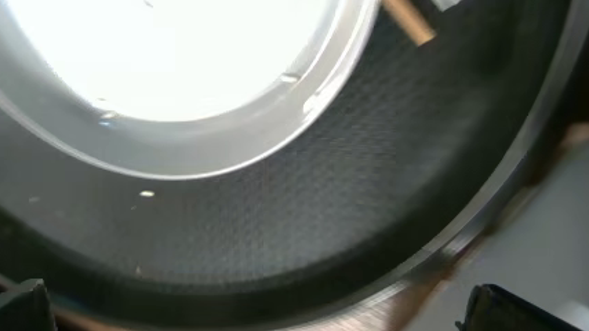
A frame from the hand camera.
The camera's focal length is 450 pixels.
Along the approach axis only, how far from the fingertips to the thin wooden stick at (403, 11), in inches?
3.9 inches in the pointing direction.

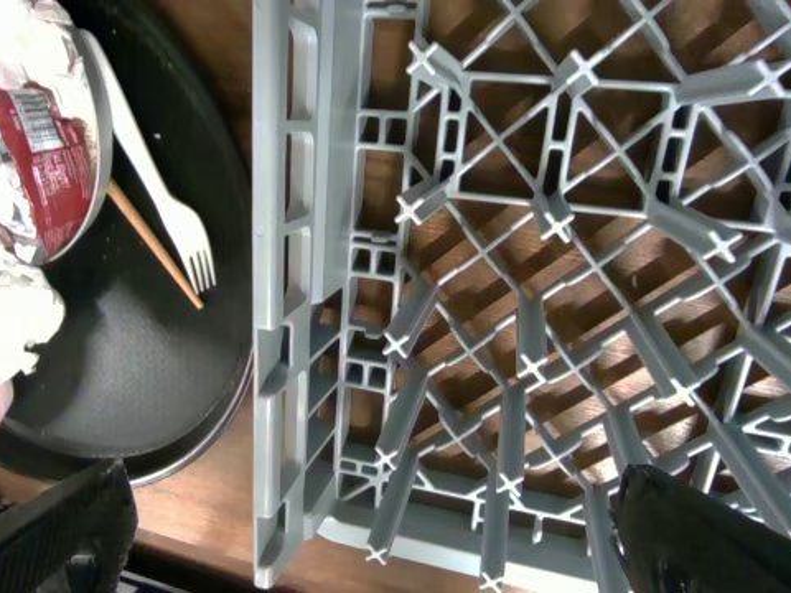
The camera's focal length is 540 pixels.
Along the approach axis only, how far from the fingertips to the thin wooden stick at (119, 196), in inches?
9.7 inches in the pointing direction.

